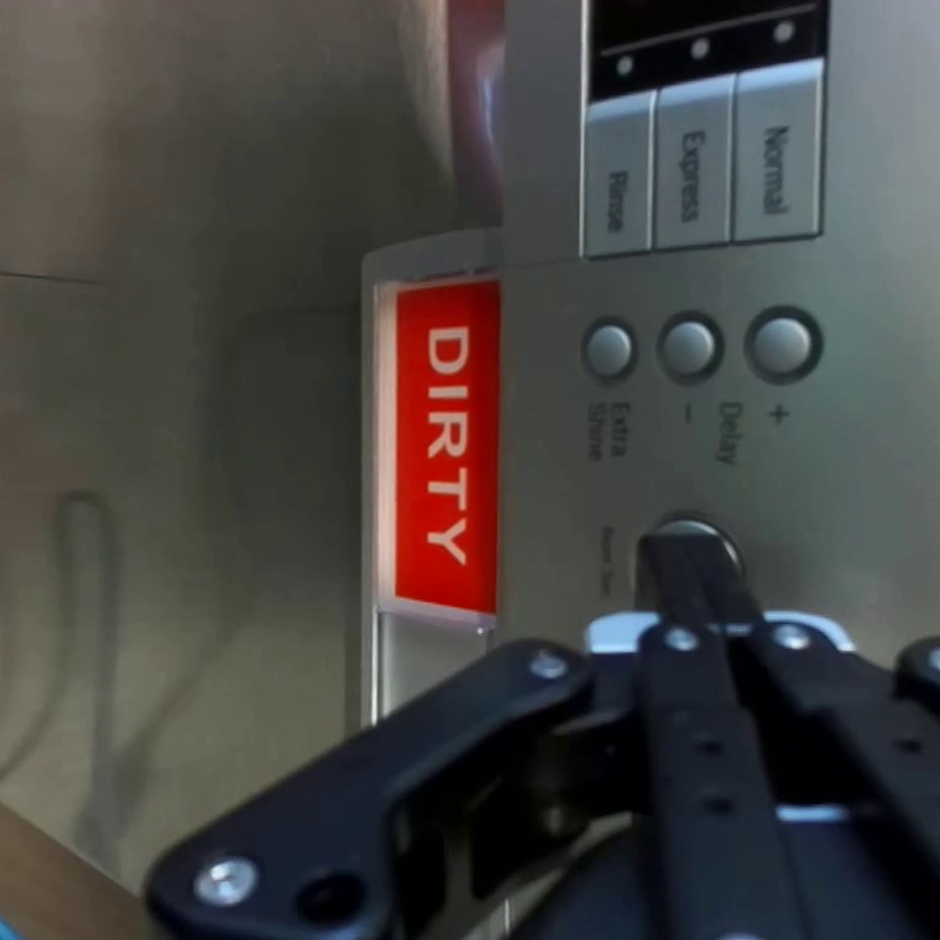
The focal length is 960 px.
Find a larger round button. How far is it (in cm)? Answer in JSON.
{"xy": [689, 347], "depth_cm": 17.4}
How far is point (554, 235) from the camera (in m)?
0.19
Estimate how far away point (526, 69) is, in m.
0.20
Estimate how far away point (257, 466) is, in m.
0.30
